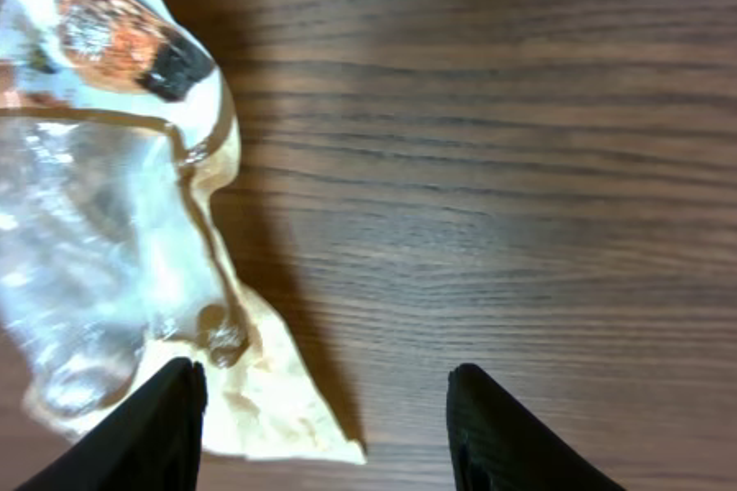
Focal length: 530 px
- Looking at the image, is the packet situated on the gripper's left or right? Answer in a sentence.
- The side of the gripper that the packet is on is the left.
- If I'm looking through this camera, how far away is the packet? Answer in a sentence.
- From the viewpoint of this photo, the packet is 14.4cm away.
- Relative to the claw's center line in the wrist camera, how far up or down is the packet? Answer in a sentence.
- In the eye-in-hand camera, the up/down gap between the gripper's aim and the packet is 2.4cm up.
